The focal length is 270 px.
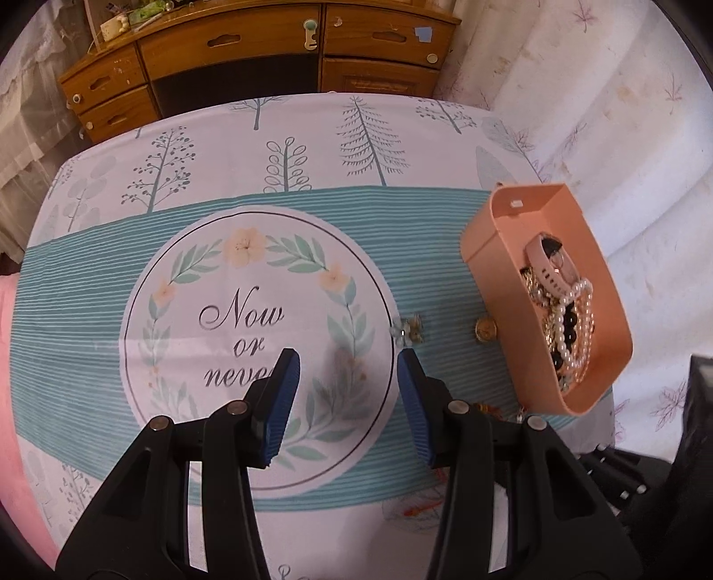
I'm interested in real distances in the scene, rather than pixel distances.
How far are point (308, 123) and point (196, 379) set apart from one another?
252mm

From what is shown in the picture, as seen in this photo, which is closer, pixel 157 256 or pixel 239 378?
pixel 239 378

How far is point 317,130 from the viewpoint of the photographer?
0.797ft

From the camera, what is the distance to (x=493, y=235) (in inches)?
6.41

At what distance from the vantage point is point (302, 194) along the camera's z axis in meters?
0.21

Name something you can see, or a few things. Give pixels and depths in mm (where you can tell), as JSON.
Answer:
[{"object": "leaf-print curtain", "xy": [602, 112]}, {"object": "flower brooch", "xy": [408, 330], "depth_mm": 177}, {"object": "pink tray", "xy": [499, 277], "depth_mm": 167}]

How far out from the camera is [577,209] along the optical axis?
0.614 feet

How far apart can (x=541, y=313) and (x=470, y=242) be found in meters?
0.09

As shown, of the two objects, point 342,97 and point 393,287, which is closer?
point 393,287

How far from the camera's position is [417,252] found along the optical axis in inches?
7.90

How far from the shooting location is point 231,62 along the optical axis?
1.644ft

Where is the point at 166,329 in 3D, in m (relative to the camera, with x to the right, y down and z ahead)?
(-0.128, 0.034, 0.159)

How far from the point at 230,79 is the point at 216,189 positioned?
24.73 inches

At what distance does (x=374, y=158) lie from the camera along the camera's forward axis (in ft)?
0.76

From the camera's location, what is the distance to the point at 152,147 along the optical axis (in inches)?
8.74

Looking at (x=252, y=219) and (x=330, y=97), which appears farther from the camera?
(x=330, y=97)

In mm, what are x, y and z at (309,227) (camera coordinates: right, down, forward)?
(-30, -40, 199)

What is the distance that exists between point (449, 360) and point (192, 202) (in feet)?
0.78
